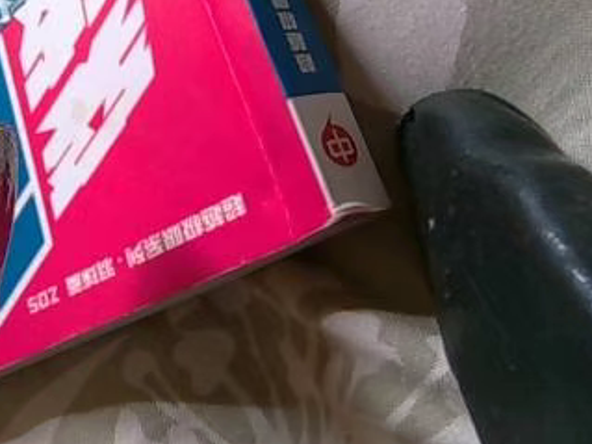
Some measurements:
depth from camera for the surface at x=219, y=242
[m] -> 0.100 m from the camera.
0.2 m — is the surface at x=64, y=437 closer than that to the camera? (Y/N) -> Y.
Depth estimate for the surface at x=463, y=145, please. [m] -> Maybe 0.085 m.
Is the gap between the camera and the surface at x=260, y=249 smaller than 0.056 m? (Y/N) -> N.
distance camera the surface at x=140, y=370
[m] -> I'd estimate 0.125 m.
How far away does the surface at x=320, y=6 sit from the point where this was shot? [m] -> Roughly 0.107 m.
